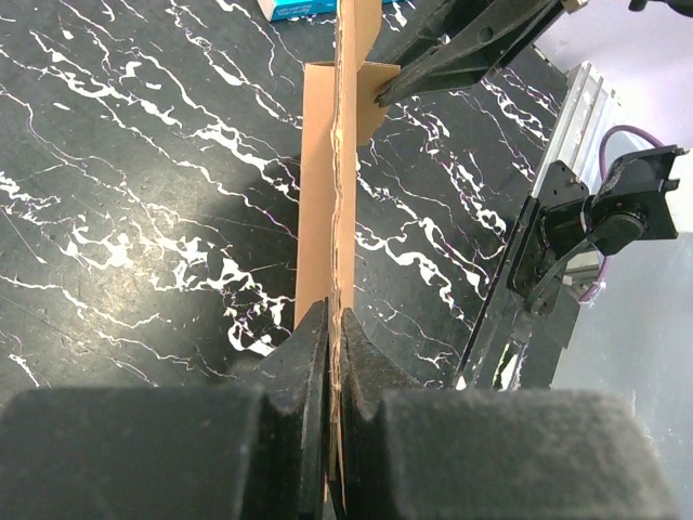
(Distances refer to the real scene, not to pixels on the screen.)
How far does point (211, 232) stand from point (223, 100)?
0.390ft

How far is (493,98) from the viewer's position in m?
0.521

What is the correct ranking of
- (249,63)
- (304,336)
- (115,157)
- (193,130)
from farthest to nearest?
(249,63), (193,130), (115,157), (304,336)

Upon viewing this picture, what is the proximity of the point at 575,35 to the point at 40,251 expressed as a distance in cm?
69.3

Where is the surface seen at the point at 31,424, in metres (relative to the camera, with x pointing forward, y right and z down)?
(0.032, -0.023, 0.012)

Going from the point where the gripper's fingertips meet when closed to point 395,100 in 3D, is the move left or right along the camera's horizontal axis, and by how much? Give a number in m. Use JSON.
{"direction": "right", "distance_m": 0.042}

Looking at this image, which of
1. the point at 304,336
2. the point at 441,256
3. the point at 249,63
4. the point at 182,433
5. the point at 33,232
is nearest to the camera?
the point at 182,433

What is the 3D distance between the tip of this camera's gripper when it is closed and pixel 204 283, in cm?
21.2

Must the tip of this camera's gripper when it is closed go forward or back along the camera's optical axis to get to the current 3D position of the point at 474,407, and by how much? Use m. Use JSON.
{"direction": "back", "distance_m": 0.117}

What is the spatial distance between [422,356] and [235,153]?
0.839ft

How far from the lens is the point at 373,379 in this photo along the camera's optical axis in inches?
3.25

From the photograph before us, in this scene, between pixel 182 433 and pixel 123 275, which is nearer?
pixel 182 433

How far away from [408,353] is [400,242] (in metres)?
0.109

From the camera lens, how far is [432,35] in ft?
0.930

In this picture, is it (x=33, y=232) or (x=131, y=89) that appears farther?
(x=131, y=89)

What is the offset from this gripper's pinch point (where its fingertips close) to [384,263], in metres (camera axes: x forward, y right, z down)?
(0.262, 0.046, -0.018)

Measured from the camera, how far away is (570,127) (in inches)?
22.83

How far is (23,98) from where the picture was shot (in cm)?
30.1

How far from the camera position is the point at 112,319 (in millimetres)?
302

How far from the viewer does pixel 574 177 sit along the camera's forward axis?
0.551m

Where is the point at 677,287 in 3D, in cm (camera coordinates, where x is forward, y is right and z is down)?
(63.1, 51.0, 3.7)

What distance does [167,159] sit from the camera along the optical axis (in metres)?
0.338

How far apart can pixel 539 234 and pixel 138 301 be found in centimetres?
43.5

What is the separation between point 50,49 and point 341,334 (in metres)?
0.345

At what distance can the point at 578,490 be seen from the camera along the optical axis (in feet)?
0.095

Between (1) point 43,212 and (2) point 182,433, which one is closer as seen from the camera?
(2) point 182,433

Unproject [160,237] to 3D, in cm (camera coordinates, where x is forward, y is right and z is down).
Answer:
(32.6, -13.7, -1.9)
